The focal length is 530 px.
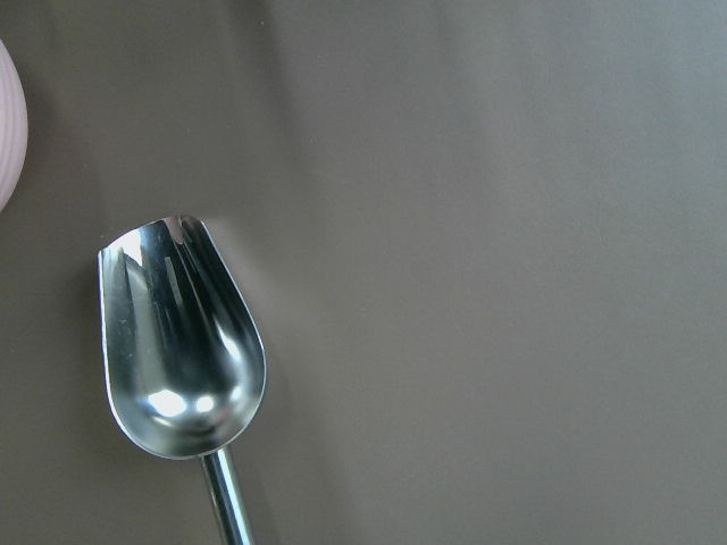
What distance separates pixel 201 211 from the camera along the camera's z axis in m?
0.353

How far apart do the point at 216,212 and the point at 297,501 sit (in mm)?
206

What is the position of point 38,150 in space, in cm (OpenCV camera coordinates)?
(-21.9, -8.1, 35.1)

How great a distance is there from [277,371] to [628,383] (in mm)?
239

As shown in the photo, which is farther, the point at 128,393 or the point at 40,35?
the point at 40,35

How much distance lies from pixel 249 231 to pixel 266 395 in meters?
0.113

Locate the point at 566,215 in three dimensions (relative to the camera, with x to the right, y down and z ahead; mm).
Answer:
(134, -37, 350)

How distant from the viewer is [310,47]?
346 mm

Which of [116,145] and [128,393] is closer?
[128,393]

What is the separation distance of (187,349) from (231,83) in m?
0.176

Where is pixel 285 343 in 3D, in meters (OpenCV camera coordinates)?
(-0.054, 0.050, 0.358)

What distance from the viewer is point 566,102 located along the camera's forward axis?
346 mm

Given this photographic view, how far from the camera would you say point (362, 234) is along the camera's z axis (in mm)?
352

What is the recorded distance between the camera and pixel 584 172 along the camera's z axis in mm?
348

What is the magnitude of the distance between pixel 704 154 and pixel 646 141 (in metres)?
0.040

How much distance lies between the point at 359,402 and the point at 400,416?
2.9 centimetres

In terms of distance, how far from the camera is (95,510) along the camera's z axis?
36.5 centimetres

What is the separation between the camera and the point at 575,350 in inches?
13.99

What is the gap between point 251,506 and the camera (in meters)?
0.364

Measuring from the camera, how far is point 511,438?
0.359 meters
